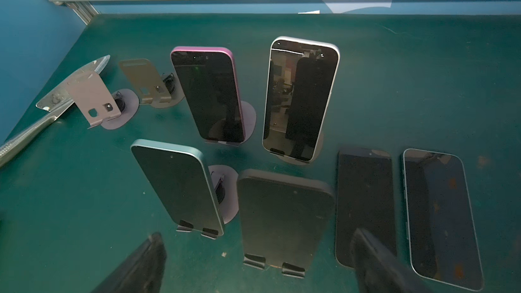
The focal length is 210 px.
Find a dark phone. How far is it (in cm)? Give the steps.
Position in the image: (284, 216)
Endpoints: (240, 216), (323, 232)
Apparent size = √((323 - 240)² + (232 - 216)²) = 85 px
Physical size ≈ 7.0 cm
Depth = focal length × physical size / apparent size = 210 × 7.0 / 85 = 17.3 cm
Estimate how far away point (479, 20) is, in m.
0.403
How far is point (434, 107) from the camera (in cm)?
33.8
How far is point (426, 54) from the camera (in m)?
0.385
